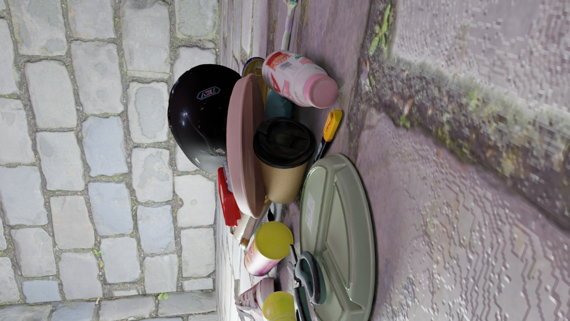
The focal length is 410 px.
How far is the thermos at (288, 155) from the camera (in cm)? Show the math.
Edge pixels: (284, 117), (284, 204)
Physical size across the view ≈ 13.7 cm
Size in the image = 204 - 117 = 87 px
Depth = focal length * physical size / size in the image = 410 * 13.7 / 87 = 64.6 cm
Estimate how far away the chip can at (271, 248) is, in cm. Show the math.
Edge pixels: (246, 270), (289, 227)
Physical size across the view ≈ 12.2 cm
Size in the image = sqrt((289 - 246)^2 + (270 - 227)^2) = 61 px
Depth = focal length * physical size / size in the image = 410 * 12.2 / 61 = 82.0 cm
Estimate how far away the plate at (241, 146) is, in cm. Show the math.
Edge pixels: (250, 73), (251, 217)
Physical size across the view ≈ 23.0 cm
Size in the image = sqrt((251 - 250)^2 + (217 - 73)^2) = 144 px
Depth = focal length * physical size / size in the image = 410 * 23.0 / 144 = 65.5 cm
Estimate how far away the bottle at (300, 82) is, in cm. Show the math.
Edge pixels: (265, 60), (335, 100)
Physical size across the view ≈ 11.5 cm
Size in the image = sqrt((335 - 265)^2 + (100 - 60)^2) = 81 px
Depth = focal length * physical size / size in the image = 410 * 11.5 / 81 = 58.2 cm
